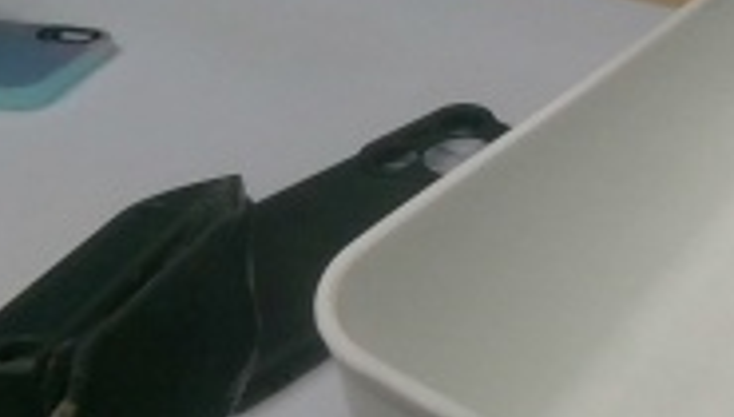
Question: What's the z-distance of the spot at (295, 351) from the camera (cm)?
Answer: 25.9 centimetres.

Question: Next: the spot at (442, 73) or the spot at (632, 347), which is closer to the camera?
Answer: The spot at (632, 347).

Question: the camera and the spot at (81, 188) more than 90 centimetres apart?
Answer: No.

